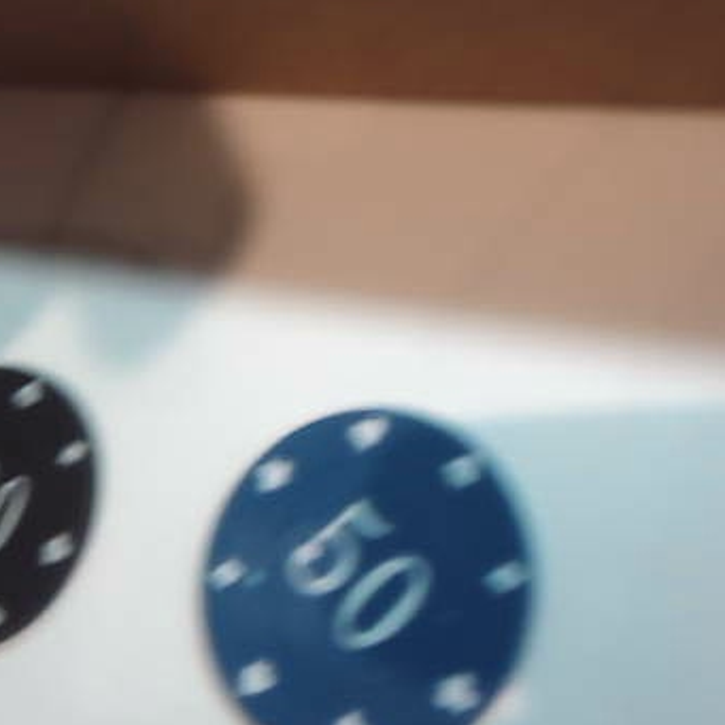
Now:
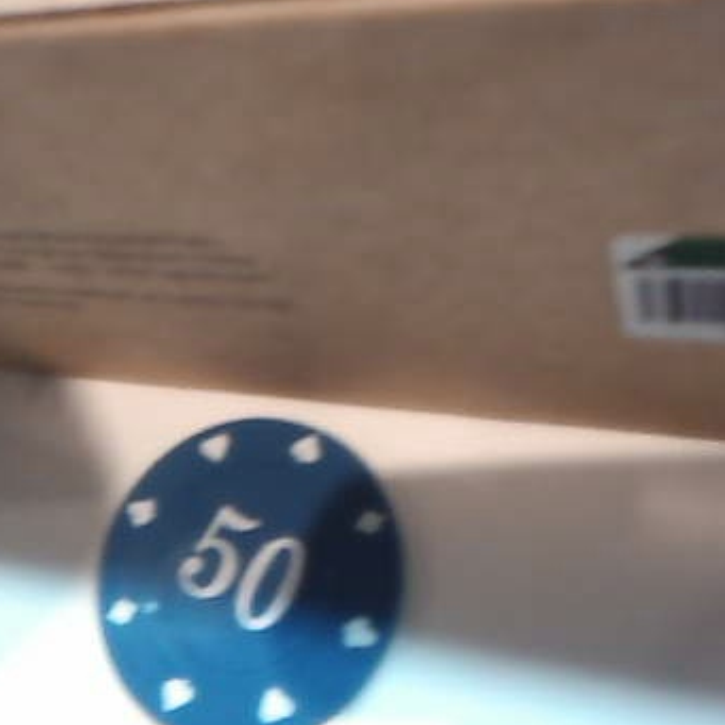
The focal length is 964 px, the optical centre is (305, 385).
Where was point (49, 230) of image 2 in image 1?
out of view
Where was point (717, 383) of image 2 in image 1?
out of view
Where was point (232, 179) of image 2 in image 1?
out of view
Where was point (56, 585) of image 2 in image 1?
[201, 282]
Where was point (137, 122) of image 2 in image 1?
out of view
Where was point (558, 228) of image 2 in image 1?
out of view
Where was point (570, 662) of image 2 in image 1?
[723, 329]
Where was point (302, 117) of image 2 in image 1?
out of view
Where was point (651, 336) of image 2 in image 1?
out of view
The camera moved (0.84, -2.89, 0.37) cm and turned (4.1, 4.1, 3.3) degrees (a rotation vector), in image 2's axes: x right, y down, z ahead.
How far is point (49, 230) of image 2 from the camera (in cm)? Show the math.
Same point in image 1: out of view, so can't triangulate
Depth by eye: about 9.0 cm
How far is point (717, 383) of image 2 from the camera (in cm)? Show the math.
Same point in image 1: out of view, so can't triangulate
Depth by eye: about 8.9 cm
